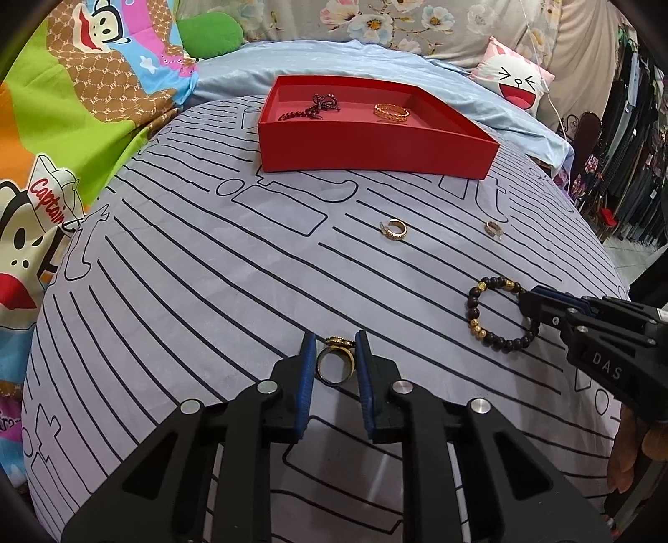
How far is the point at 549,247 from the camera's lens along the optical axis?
0.197 meters

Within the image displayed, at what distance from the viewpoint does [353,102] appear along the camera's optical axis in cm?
36.4

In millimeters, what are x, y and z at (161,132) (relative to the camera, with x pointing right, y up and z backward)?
(-267, 215, -287)

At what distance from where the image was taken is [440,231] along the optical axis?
0.188 m

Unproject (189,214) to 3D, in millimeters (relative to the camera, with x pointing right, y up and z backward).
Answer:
(-115, 45, -178)

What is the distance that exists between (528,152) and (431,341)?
72.9 centimetres

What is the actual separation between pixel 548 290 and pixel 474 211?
4.15 inches

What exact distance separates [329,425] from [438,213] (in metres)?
0.179

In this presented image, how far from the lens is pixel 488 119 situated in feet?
1.647

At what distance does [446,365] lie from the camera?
0.411 ft

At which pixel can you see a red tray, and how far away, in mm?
(376, 155), 212 mm

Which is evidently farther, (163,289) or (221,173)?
(221,173)

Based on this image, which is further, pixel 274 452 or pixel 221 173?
pixel 221 173

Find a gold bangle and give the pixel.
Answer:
(391, 112)

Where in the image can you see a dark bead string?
(313, 107)

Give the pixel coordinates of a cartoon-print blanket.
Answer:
(63, 125)

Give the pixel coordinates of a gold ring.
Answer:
(336,364)

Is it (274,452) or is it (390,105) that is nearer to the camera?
(274,452)

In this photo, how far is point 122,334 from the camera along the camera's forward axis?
0.115 metres

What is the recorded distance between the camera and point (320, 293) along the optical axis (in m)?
0.148

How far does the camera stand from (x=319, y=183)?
0.209 meters

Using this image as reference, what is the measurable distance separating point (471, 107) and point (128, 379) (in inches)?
30.48
